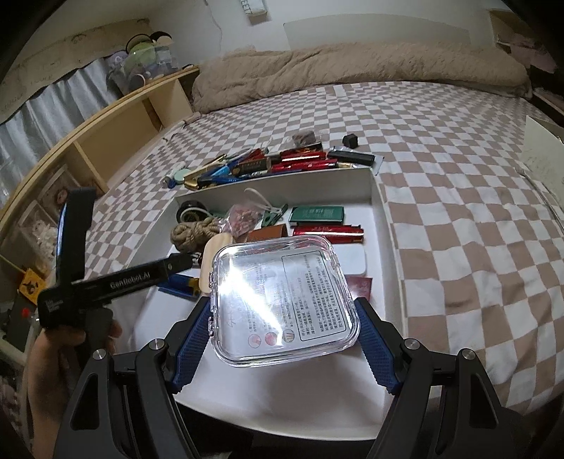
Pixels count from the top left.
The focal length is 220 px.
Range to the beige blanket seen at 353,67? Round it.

71 cm

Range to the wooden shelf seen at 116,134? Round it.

75 cm

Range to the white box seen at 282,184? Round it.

28 cm

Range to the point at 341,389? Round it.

14 cm

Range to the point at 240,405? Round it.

15 cm

